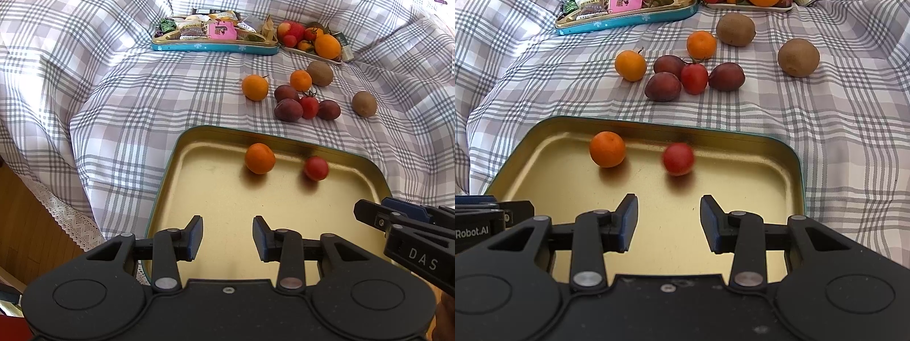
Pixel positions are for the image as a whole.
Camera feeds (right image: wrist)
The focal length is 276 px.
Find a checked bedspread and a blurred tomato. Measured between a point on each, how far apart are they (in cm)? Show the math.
Checked bedspread: pixel (846, 120), depth ≈ 27.1 cm
Blurred tomato: pixel (677, 159), depth ≈ 26.2 cm
Gap across the image ≈ 20.1 cm
Depth gap = 27.1 − 26.2 = 0.9 cm
Total distance = √(gap across the image² + depth gap²) = √(20.1² + 0.9²) = 20.1 cm
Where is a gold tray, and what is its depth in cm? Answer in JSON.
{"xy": [669, 226], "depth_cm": 24.6}
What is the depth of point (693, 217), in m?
0.250
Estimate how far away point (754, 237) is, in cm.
7.5
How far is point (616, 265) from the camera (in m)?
0.223
